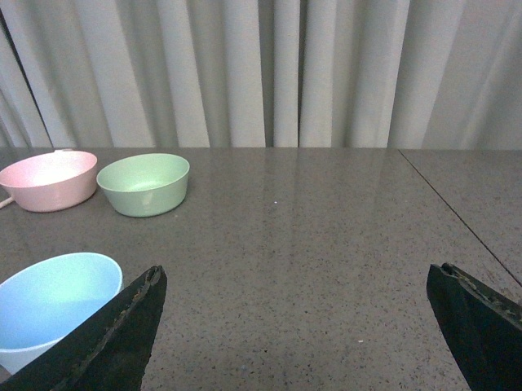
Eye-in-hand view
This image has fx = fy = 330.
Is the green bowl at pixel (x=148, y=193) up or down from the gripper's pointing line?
down
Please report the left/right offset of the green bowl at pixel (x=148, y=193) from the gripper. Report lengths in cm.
left by 14
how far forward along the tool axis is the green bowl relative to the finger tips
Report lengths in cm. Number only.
26
